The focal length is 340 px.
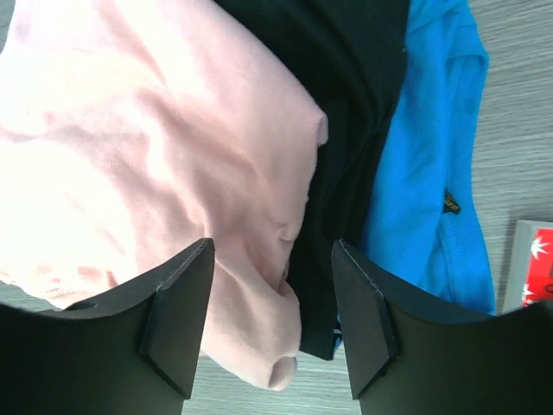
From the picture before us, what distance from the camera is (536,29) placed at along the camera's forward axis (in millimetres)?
180

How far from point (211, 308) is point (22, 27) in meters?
0.203

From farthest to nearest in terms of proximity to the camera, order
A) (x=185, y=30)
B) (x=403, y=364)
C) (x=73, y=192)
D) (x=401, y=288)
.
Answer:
1. (x=73, y=192)
2. (x=185, y=30)
3. (x=401, y=288)
4. (x=403, y=364)

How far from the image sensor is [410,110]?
0.182 meters

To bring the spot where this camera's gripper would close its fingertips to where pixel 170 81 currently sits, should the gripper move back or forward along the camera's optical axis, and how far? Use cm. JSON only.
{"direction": "forward", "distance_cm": 2.0}

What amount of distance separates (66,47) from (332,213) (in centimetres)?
17.4

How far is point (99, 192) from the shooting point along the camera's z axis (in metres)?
0.177

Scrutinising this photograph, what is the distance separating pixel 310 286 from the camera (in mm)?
169

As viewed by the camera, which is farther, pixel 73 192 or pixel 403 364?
pixel 73 192

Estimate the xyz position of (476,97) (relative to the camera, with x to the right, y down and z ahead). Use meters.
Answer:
(0.112, -0.062, 0.190)

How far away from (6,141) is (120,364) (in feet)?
0.672

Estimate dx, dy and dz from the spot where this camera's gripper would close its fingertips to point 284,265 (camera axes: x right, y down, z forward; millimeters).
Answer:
(6, 9, 9)

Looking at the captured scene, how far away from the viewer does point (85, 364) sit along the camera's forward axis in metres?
0.056

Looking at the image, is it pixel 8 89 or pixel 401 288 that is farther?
pixel 8 89

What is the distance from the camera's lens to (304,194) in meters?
0.149

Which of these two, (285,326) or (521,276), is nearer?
(285,326)

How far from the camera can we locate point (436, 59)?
17.1cm

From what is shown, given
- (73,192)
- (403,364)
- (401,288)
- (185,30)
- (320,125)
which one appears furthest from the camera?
(73,192)

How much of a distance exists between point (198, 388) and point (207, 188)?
0.198 m

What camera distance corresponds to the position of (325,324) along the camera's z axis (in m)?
0.168

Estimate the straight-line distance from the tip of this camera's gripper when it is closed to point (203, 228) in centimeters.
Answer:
3.2

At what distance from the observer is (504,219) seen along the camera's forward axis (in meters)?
0.196

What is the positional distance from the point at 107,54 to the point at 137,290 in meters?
0.153

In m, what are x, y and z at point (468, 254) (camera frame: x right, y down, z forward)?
(0.112, 0.028, 0.196)

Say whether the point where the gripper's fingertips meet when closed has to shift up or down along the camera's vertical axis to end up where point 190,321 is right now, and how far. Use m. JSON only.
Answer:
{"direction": "down", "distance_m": 0.019}

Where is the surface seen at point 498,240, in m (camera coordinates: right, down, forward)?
(0.130, 0.020, 0.198)

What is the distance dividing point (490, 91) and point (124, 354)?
0.711 feet
